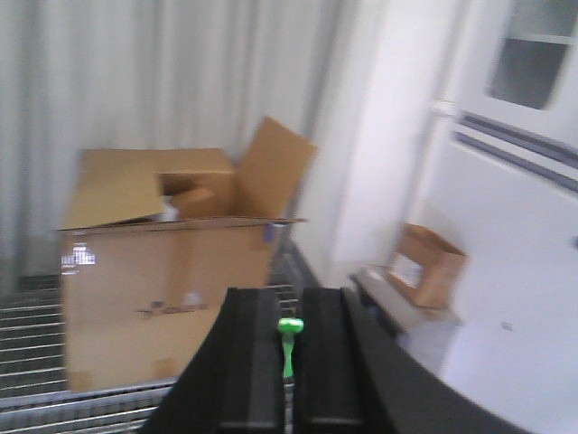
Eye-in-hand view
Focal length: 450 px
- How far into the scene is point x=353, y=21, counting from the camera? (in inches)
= 59.7
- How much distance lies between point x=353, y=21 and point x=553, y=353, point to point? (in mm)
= 1148
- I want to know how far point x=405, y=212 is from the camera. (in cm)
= 176.0
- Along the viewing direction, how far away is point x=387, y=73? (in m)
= 1.564
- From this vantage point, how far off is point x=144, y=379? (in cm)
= 119.8
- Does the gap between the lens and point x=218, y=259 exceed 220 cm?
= no
